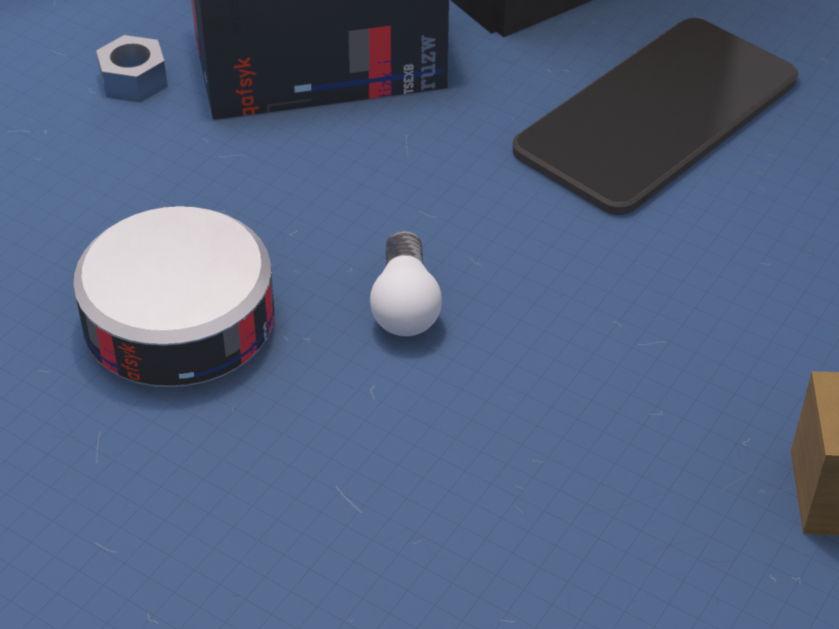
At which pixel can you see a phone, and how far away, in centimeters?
(654, 115), 81.1 centimeters

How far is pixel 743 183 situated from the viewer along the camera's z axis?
787 mm

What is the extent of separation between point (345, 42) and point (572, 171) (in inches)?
5.19

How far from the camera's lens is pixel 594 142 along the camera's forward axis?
79.5 centimetres

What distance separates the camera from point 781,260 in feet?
2.456

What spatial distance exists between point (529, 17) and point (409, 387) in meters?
0.272

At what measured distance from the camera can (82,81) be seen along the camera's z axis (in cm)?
84.1

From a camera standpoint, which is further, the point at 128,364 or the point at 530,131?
the point at 530,131

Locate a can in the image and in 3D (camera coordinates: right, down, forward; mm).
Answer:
[175, 296], at (-104, -8, 681)

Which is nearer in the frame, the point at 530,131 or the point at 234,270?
the point at 234,270

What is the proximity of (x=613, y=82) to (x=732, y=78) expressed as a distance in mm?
63

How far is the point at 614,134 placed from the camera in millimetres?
800

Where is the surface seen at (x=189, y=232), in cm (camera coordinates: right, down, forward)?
(-10.2, -3.6, 70.9)

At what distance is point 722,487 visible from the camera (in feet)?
2.149

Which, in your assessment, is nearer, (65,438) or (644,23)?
(65,438)

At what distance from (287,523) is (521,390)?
12.0cm

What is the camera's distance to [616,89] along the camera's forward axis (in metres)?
0.825

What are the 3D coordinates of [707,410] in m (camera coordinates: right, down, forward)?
(0.123, 0.041, 0.684)

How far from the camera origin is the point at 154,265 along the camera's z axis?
694 millimetres
